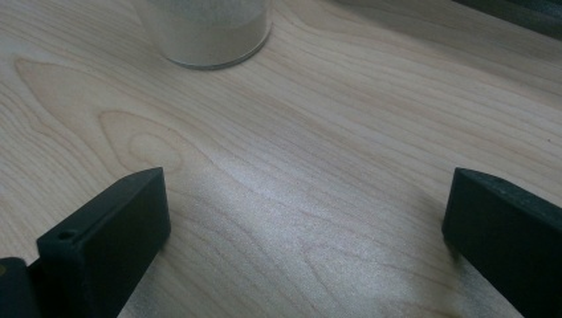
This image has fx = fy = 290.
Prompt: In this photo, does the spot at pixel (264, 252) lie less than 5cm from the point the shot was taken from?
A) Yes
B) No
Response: B)

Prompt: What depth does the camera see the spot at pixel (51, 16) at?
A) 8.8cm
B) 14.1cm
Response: B)

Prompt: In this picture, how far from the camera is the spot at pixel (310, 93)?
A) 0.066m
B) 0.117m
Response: B)

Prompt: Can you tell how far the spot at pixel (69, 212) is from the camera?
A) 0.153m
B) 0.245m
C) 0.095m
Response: C)

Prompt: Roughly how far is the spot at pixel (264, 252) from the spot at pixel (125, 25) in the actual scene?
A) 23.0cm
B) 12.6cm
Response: B)

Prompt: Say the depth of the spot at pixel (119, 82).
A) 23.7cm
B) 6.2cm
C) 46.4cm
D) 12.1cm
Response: D)

